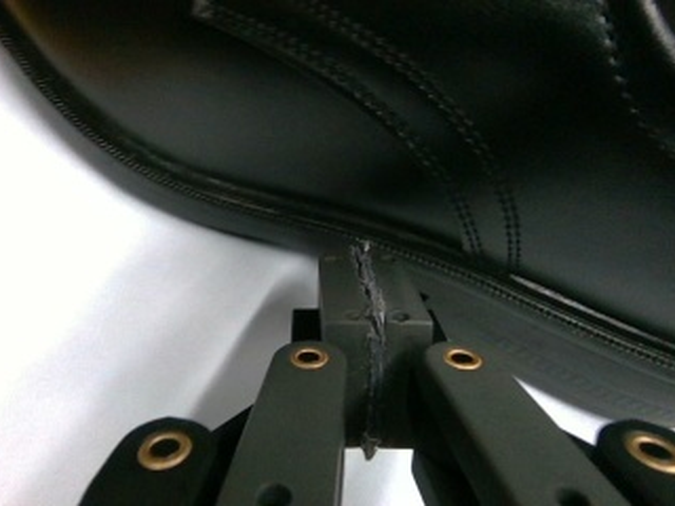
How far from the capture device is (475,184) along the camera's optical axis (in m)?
0.093

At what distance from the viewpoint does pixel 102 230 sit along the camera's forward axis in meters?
0.127

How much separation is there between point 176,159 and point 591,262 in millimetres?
109

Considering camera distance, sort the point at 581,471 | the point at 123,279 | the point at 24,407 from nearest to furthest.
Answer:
1. the point at 581,471
2. the point at 24,407
3. the point at 123,279

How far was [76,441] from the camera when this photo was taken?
10.1 cm

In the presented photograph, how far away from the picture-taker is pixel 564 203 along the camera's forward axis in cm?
10.2

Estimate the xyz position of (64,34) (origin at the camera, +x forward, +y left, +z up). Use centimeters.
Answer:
(11.4, 7.1, 5.7)

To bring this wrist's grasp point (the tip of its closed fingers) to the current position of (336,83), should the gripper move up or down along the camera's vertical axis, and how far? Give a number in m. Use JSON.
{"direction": "up", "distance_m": 0.043}

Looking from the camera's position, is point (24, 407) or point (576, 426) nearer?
point (24, 407)

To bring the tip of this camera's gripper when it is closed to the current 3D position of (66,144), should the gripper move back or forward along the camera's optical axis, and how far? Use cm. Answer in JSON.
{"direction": "forward", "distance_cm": 2.5}

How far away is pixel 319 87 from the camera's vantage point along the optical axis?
99 mm

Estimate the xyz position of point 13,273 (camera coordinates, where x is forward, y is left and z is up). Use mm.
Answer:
(115, 85, -5)

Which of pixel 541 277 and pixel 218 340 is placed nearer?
pixel 541 277

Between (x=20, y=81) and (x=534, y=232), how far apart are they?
16.3 centimetres

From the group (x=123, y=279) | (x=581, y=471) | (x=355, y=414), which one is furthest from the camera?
(x=123, y=279)

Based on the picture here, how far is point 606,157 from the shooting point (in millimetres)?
92

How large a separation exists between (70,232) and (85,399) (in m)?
0.047

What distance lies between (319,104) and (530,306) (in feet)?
0.211

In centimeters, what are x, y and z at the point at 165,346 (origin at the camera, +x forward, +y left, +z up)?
(11.6, 4.5, -2.4)

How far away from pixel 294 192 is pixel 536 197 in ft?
0.174

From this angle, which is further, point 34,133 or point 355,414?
point 34,133

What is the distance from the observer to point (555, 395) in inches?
5.65

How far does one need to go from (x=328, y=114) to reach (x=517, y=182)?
0.043 metres

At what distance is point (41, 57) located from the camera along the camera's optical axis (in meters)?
0.125

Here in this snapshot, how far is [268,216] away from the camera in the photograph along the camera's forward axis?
12.4 centimetres

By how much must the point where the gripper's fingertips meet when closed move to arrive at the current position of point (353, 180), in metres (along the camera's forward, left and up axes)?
(0.002, 0.001, 0.025)

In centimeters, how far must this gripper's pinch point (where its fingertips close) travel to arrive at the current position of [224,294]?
4.0
